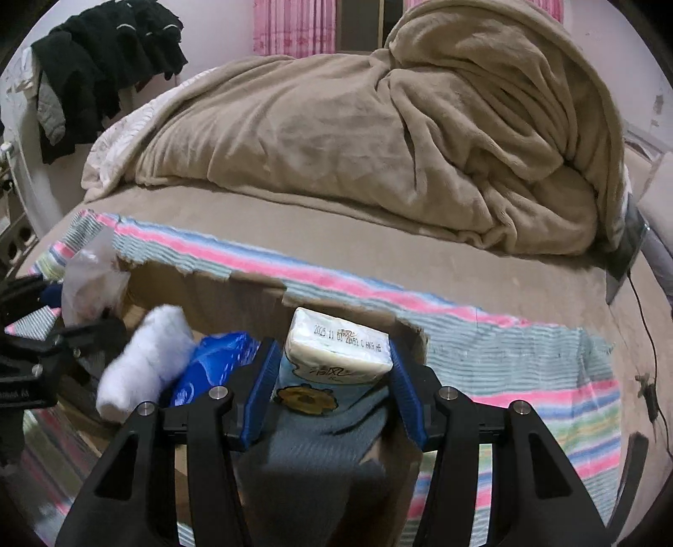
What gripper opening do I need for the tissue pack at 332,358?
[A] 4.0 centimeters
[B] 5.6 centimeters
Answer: [A] 4.0 centimeters
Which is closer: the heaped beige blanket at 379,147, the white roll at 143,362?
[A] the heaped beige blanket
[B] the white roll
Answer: [B] the white roll
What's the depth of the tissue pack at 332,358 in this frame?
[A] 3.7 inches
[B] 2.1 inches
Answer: [A] 3.7 inches
